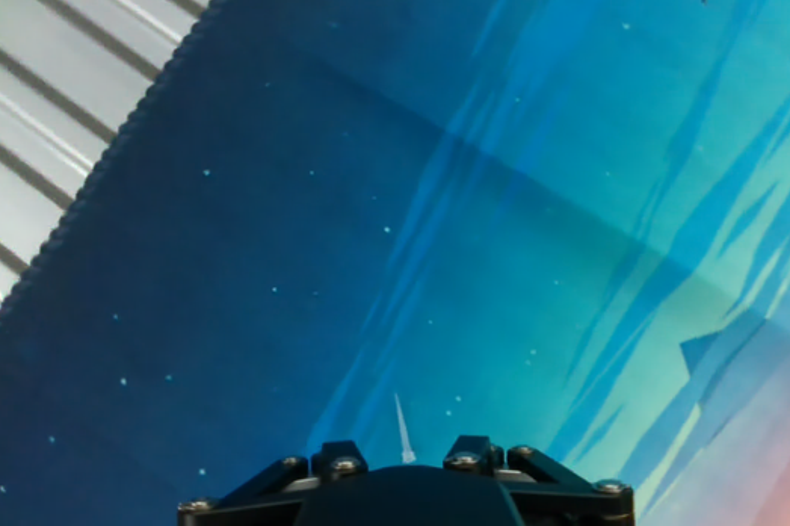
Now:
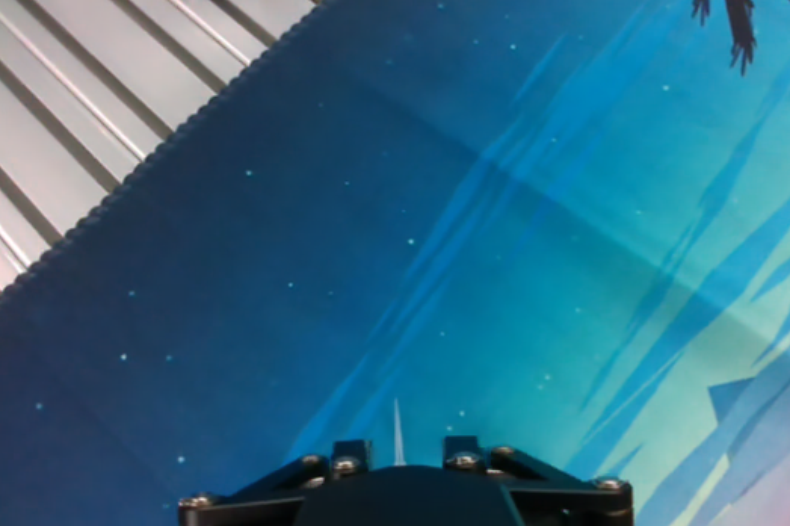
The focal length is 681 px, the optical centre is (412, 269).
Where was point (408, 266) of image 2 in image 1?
[387, 257]
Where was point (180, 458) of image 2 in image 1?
[200, 471]
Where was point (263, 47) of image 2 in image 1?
[192, 20]
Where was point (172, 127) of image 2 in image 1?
[115, 129]
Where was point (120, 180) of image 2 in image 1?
[72, 196]
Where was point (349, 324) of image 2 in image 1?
[338, 323]
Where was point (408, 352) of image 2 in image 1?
[399, 344]
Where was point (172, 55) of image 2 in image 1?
[94, 40]
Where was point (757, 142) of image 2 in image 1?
[721, 82]
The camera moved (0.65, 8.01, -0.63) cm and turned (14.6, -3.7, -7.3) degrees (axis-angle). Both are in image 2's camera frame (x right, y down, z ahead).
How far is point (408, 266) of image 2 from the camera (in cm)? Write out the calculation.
Match in image 1: (387, 257)
Lens distortion: small
Without the rotation = (387, 257) rotated by (-14.6, 3.7, 7.3) degrees = (421, 433)
Shift in y = 433 - 266 = 167 px
Pixels from centre = 433 - 269 = 164 px
Depth = (focal length * move down - pixels from centre * move ahead) / shift = (681 * 8.01 - 164 * (-0.63)) / 167 = (5454.81 - (-103.32)) / 167 = 5558.13 / 167 = 33.3 cm
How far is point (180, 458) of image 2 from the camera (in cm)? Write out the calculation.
Match in image 1: (200, 471)
Lens distortion: small
Without the rotation = (200, 471) rotated by (-14.6, 3.7, 7.3) degrees = (189, 643)
Shift in y = 643 - 458 = 185 px
Pixels from centre = 643 - 269 = 374 px
Depth = (focal length * move down - pixels from centre * move ahead) / shift = (681 * 8.01 - 374 * (-0.63)) / 185 = (5454.81 - (-235.62)) / 185 = 5690.43 / 185 = 30.8 cm
